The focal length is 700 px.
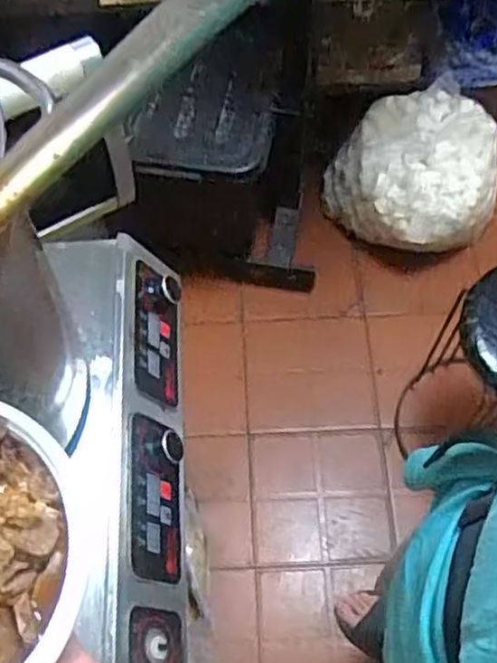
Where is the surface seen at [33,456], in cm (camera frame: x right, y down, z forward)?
(-11.1, 6.6, 35.4)

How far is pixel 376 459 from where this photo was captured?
1.517 metres

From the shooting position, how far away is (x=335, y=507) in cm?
146.8

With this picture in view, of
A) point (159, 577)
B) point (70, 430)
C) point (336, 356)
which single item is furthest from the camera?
point (336, 356)

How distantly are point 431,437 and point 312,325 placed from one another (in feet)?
1.299

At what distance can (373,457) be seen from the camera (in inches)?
59.85

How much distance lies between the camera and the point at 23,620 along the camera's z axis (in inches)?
12.02

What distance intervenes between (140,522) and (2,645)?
319 millimetres

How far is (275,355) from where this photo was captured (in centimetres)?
165.0

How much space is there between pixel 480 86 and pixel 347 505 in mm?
1174

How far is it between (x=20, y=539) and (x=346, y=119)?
1.526m

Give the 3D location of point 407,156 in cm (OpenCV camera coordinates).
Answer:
(36.2, -39.4, 165.3)

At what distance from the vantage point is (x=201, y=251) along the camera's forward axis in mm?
1684

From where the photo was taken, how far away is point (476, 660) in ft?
1.143

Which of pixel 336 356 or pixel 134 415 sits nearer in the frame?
pixel 134 415

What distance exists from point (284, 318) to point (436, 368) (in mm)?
378

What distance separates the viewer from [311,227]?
1.748m

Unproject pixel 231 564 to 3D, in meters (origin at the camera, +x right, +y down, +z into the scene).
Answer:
(-0.036, 0.486, 1.401)

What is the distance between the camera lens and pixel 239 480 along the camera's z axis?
1493 mm

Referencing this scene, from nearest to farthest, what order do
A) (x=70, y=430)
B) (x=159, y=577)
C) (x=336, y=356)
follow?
(x=159, y=577), (x=70, y=430), (x=336, y=356)

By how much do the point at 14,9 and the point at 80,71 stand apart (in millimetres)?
859

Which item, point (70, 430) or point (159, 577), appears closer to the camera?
point (159, 577)
